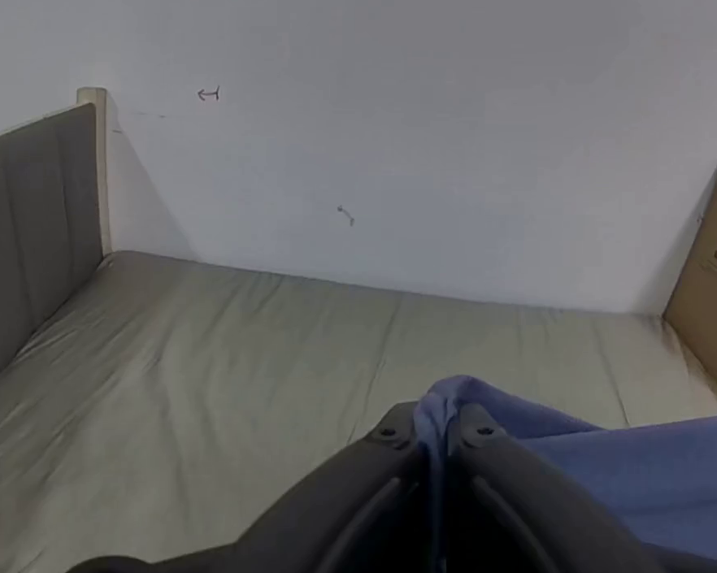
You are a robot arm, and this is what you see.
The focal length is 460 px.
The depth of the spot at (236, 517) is 21.7 in.
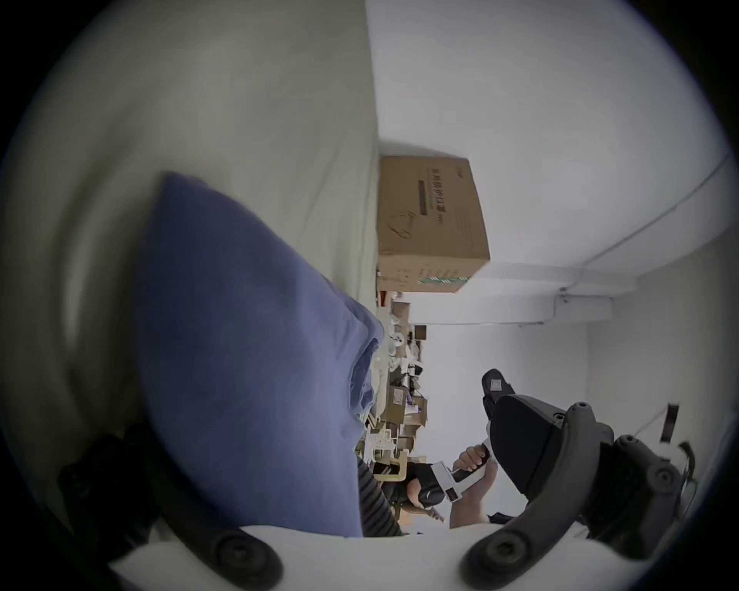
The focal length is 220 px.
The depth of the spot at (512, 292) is 108.2 in.
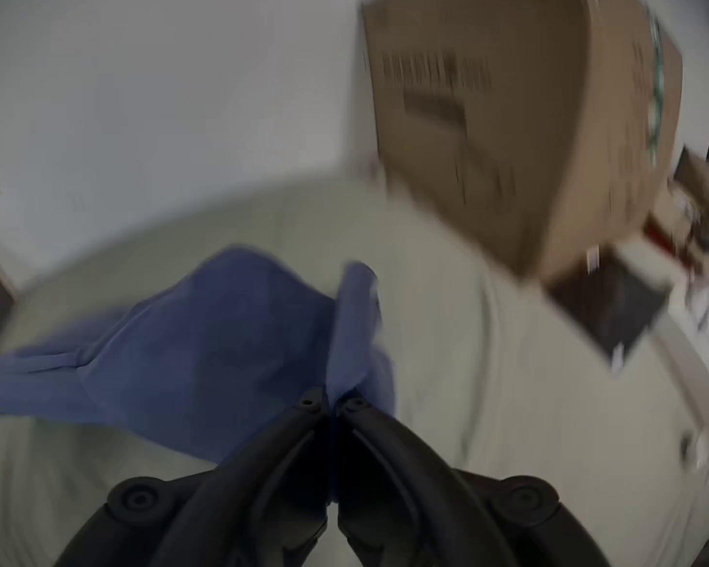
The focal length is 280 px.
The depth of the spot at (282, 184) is 22.6 in.
